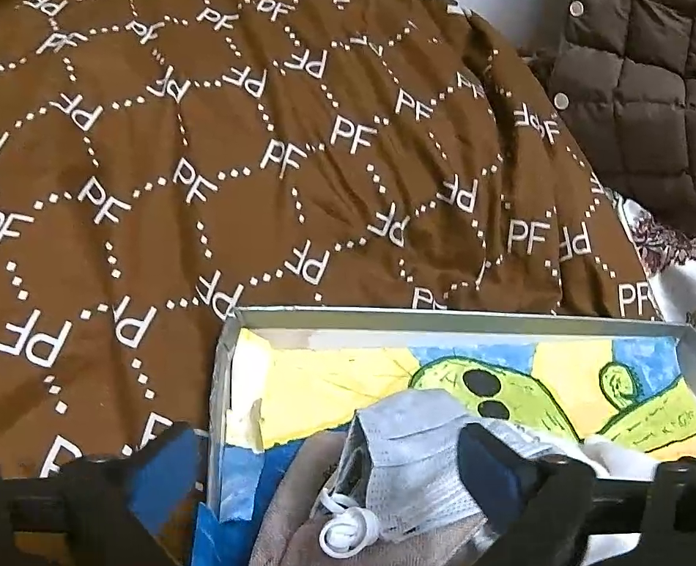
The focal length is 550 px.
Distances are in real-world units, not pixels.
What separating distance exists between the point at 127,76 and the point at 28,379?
23.5 cm

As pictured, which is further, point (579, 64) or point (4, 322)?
point (579, 64)

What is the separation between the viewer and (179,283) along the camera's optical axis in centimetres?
31.6

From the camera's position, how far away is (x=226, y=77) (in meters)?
0.392

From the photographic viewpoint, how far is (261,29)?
0.427 metres

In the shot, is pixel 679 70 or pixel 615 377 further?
pixel 679 70

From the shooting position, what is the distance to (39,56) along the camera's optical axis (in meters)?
0.330

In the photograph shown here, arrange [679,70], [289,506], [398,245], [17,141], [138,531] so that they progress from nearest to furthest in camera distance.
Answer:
[138,531] → [289,506] → [17,141] → [398,245] → [679,70]

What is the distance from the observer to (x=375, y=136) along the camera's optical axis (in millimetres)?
414

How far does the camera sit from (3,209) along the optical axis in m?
0.260

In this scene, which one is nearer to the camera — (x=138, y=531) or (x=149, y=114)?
(x=138, y=531)

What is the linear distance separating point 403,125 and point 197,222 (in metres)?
0.179

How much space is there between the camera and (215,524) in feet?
0.679

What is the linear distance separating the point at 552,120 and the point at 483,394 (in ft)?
0.934

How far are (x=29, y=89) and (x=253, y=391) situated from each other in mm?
252

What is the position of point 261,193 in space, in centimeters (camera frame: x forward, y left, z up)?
(37.4, 6.0, 6.2)

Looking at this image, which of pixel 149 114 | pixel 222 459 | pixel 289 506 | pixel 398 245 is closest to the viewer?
pixel 289 506

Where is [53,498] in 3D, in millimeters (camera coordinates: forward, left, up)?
(80, 51, -37)

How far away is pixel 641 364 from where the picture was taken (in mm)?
378

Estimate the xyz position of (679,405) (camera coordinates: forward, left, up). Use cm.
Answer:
(35.4, -25.1, -8.9)

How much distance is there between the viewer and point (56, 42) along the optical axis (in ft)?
1.124

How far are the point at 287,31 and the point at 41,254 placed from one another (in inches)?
11.42

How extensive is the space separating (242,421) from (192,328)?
6.9 centimetres
